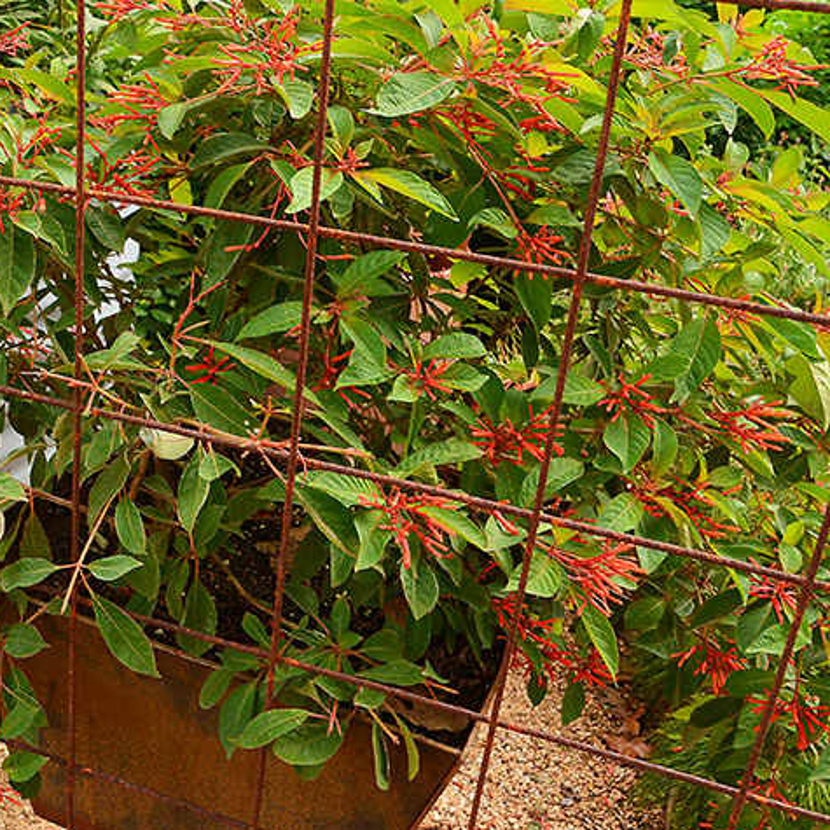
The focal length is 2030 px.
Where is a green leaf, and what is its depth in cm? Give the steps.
Pixel: (411, 189)
Edges: (366, 170), (455, 212)
Size in the image = √((455 − 366)² + (212 − 170)²) = 98 px
Actual size ≈ 9.0 cm
Depth = focal length × actual size / size in the image = 2030 × 9.0 / 98 = 186.4 cm
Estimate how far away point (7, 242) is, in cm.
205.0
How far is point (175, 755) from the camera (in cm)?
221.2
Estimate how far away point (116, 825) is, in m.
2.31
